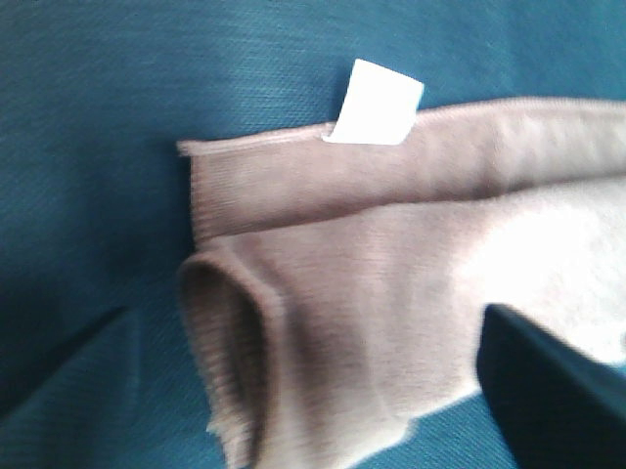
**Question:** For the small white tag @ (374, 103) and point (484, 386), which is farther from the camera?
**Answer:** small white tag @ (374, 103)

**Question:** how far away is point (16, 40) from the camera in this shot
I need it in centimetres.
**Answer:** 14.0

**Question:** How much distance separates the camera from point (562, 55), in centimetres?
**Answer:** 24.2

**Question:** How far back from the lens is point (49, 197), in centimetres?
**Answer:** 14.2

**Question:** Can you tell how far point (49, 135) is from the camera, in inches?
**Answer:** 5.6

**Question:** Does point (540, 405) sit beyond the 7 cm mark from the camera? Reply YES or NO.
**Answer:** YES.

